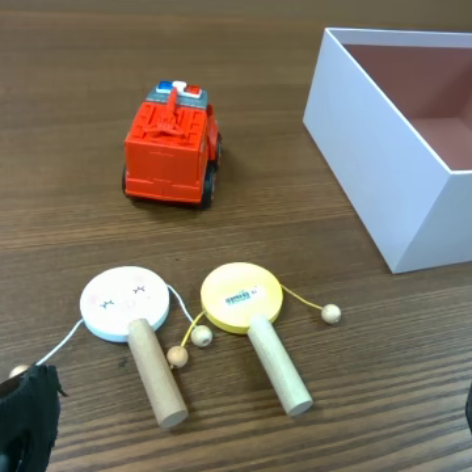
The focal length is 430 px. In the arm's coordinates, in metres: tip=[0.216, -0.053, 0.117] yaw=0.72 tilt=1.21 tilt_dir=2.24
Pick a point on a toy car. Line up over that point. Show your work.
Toy car: pixel (173, 142)
Spot straight below the gripper: below the picture
Offset right in the picture ~ -0.047 m
Offset up in the picture ~ 0.178 m
Picture right, in the arm's axes = (cos(yaw), sin(yaw)) = (cos(0.72), sin(0.72)) = (0.752, 0.659)
Picture up, in the arm's axes = (-sin(yaw), cos(yaw)) = (-0.659, 0.752)
Move = offset right * picture right + offset up * picture up = -0.047 * (0.752, 0.659) + 0.178 * (-0.659, 0.752) = (-0.153, 0.103) m
New position = tip + move = (0.216, -0.053) + (-0.153, 0.103) = (0.063, 0.050) m
Length of the move = sqrt((-0.153)**2 + 0.103**2) = 0.184 m
Lined up already (within 0.02 m)? 0.184 >= 0.02, so no
